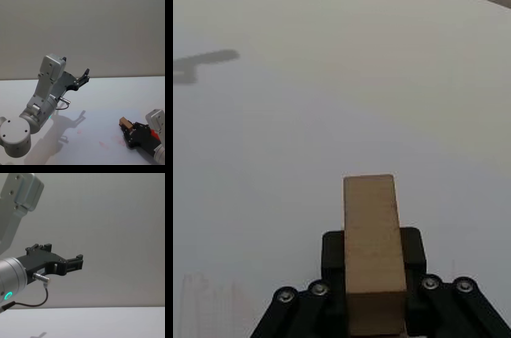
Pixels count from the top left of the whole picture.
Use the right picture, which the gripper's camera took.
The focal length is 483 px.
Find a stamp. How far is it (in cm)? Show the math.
Location: (373, 207)
Opposite edges: (344, 258), (404, 256)
Size in pixels = √((404 - 344)² + (258 - 256)²) = 60 px
Physical size ≈ 1.9 cm
Distance = focal length × physical size / size in pixels = 483 × 1.9 / 60 = 15.3 cm
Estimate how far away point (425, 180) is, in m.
0.222
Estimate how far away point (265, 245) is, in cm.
18.8
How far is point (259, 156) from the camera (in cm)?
22.2
